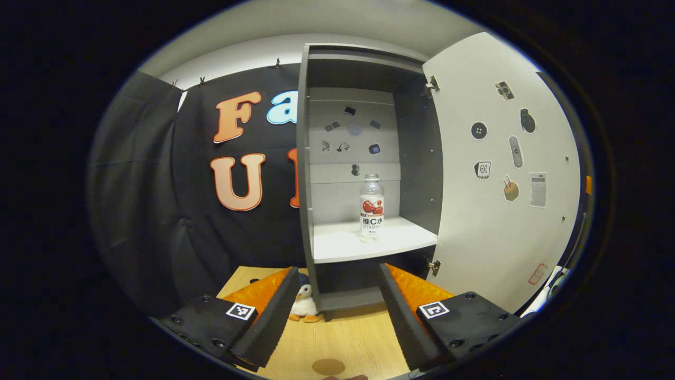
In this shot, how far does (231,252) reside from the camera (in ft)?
2.498

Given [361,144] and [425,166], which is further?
[361,144]

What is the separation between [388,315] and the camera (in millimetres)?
417

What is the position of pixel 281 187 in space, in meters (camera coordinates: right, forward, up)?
(-0.261, 0.755, 0.016)

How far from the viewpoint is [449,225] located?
34.8cm

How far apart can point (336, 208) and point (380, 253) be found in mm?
299

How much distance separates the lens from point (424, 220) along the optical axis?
0.472 meters

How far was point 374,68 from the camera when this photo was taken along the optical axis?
1.194 ft

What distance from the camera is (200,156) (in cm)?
68.4

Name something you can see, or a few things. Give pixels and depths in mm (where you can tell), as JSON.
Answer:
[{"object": "wooden tabletop", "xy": [343, 338]}, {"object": "toy penguin", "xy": [305, 304], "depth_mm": 401}, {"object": "bottle", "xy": [372, 208], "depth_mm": 380}, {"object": "coaster", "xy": [328, 366]}, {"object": "white shelf", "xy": [338, 245], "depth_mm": 407}, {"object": "grey cabinet", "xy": [317, 158], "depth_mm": 603}]

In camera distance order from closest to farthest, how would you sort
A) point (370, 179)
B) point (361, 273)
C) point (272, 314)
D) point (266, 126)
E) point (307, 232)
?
point (272, 314)
point (307, 232)
point (370, 179)
point (361, 273)
point (266, 126)

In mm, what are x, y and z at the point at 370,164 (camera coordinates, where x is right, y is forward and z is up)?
(125, 625, 108)

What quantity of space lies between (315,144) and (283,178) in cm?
26.0

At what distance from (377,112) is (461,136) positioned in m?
0.405

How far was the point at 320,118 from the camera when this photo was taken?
1.935ft

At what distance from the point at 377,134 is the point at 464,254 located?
55.2 centimetres

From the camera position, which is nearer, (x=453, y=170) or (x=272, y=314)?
(x=272, y=314)

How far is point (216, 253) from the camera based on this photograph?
741 millimetres
